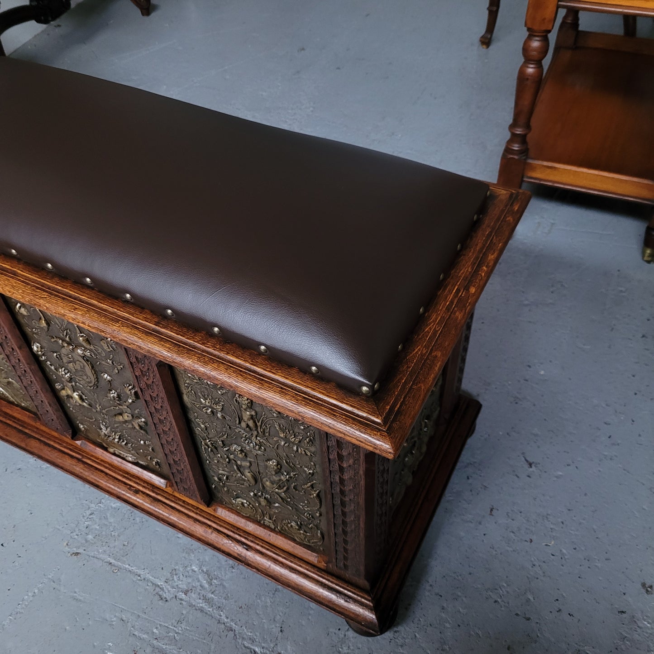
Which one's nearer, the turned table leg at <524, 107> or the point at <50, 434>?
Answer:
The point at <50, 434>.
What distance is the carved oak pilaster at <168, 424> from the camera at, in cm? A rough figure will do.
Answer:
About 158 cm.
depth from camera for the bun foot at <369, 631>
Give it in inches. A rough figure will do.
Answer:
About 64 in.
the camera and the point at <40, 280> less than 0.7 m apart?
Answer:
No.
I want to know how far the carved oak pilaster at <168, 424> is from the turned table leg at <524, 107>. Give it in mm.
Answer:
About 1097 mm.
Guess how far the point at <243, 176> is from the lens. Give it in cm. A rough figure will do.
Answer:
About 148 cm.
